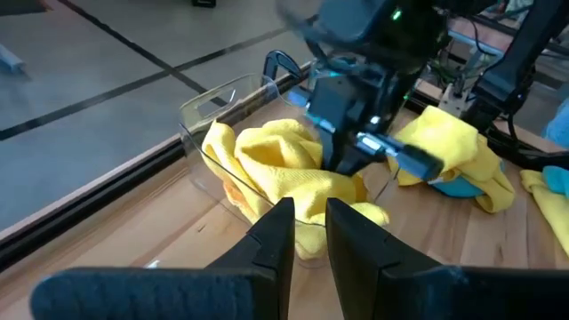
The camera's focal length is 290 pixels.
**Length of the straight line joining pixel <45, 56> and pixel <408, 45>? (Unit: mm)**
My estimate is 2490 millimetres.

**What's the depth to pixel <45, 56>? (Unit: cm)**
Depth: 192.4 centimetres.

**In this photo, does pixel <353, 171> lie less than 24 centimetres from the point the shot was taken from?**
No.

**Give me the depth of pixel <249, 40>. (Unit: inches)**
106.9 inches.

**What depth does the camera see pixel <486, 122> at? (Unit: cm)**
That's 59.8 centimetres.

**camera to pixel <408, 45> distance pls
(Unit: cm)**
About 24.1 centimetres.

